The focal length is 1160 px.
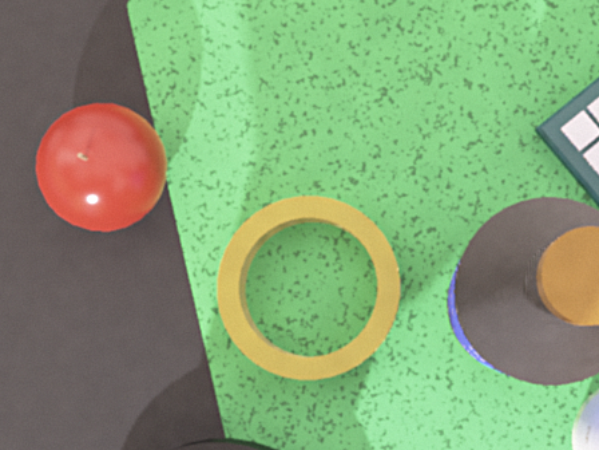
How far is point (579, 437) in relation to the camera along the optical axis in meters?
0.61

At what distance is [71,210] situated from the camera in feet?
2.05

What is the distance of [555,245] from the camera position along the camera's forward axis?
350 millimetres

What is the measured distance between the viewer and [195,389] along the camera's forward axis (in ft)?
2.17

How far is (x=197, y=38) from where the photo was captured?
2.231ft

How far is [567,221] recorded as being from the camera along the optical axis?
17.12 inches

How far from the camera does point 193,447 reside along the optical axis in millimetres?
625

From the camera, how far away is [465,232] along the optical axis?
653mm
